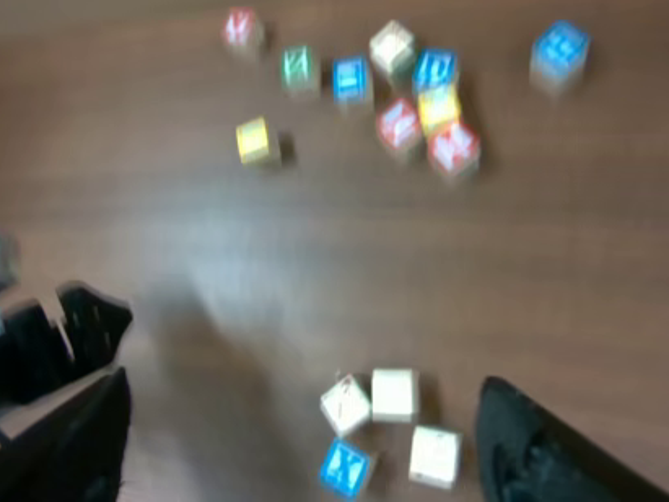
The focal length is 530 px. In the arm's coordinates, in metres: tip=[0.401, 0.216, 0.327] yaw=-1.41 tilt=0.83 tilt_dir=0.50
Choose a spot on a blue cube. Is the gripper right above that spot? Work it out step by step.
Blue cube: pixel (435, 75)
Spot straight below the gripper: (459, 396)
Gap right in the image: about 0.005 m (as if seen from straight overhead; perspective puts the point's pixel left of the landing spot)
Gap up in the image: about 0.252 m
Image right, in the arm's axes = (cos(yaw), sin(yaw)) = (cos(-1.41), sin(-1.41)) = (0.160, -0.987)
Image up, in the arm's axes = (-sin(yaw), cos(yaw)) = (0.987, 0.160)
Move = gap right * image right + gap up * image up = 0.005 * (0.160, -0.987) + 0.252 * (0.987, 0.160) = (0.250, 0.035) m
Goal = tip + move = (0.401, 0.216) + (0.250, 0.035) = (0.651, 0.251) m
Length of the move = sqrt(0.250^2 + 0.035^2) = 0.252 m
Lined up (within 0.02 m)? 0.252 >= 0.02, so no
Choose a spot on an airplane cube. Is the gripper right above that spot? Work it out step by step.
Airplane cube: pixel (399, 129)
Spot straight below the gripper: (459, 396)
Gap right in the image: about -0.027 m
Gap up in the image: about 0.209 m
Image right, in the arm's axes = (cos(yaw), sin(yaw)) = (cos(-1.41), sin(-1.41)) = (0.160, -0.987)
Image up, in the arm's axes = (-sin(yaw), cos(yaw)) = (0.987, 0.160)
Move = gap right * image right + gap up * image up = -0.027 * (0.160, -0.987) + 0.209 * (0.987, 0.160) = (0.202, 0.060) m
Goal = tip + move = (0.401, 0.216) + (0.202, 0.060) = (0.603, 0.276) m
Length of the move = sqrt(0.202^2 + 0.060^2) = 0.211 m
Lined up (within 0.02 m)? 0.211 >= 0.02, so no
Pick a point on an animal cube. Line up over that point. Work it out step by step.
Animal cube: pixel (559, 51)
Spot straight below the gripper: (459, 396)
Gap right in the image: about 0.101 m
Gap up in the image: about 0.253 m
Image right, in the arm's axes = (cos(yaw), sin(yaw)) = (cos(-1.41), sin(-1.41)) = (0.160, -0.987)
Image up, in the arm's axes = (-sin(yaw), cos(yaw)) = (0.987, 0.160)
Move = gap right * image right + gap up * image up = 0.101 * (0.160, -0.987) + 0.253 * (0.987, 0.160) = (0.266, -0.059) m
Goal = tip + move = (0.401, 0.216) + (0.266, -0.059) = (0.667, 0.157) m
Length of the move = sqrt(0.266^2 + (-0.059)^2) = 0.272 m
Lined up before moving (within 0.02 m)? 0.272 >= 0.02, so no
